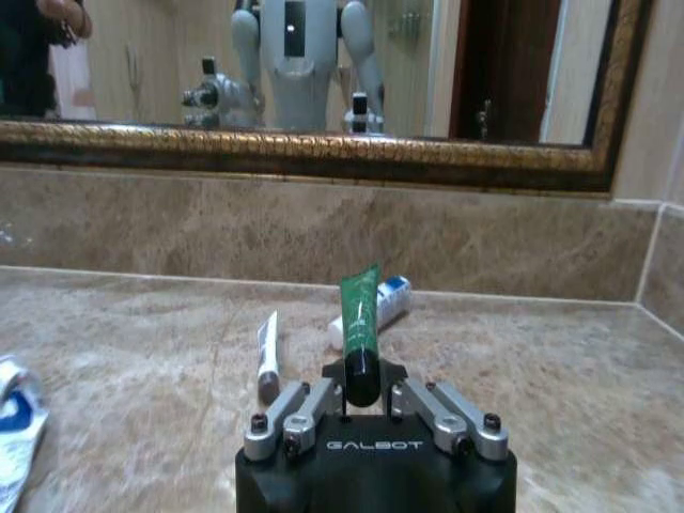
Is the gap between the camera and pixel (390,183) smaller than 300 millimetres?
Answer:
No
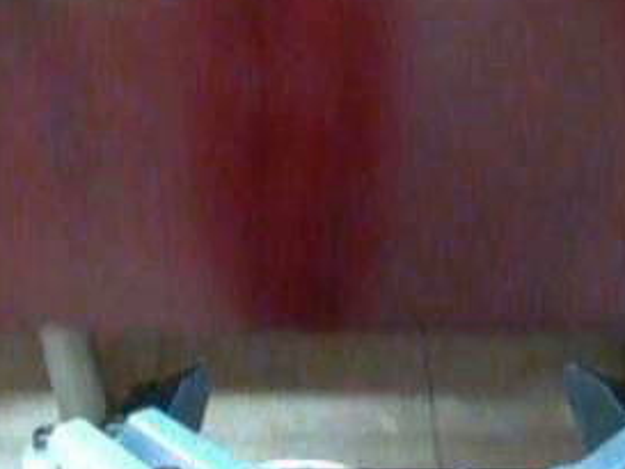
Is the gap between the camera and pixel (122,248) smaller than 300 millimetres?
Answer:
No
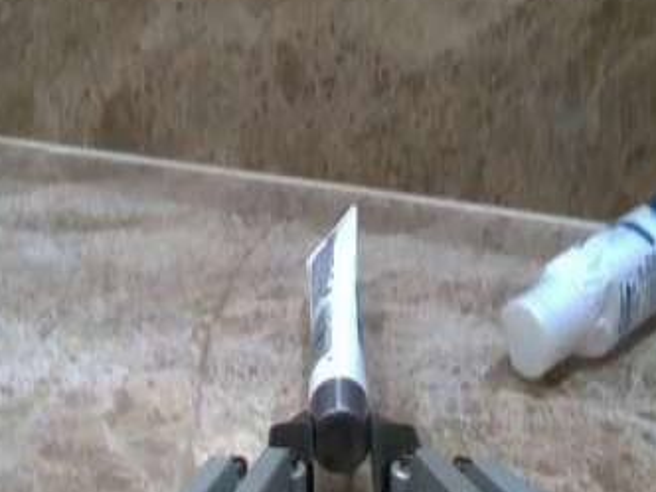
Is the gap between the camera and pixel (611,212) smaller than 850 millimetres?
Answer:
Yes
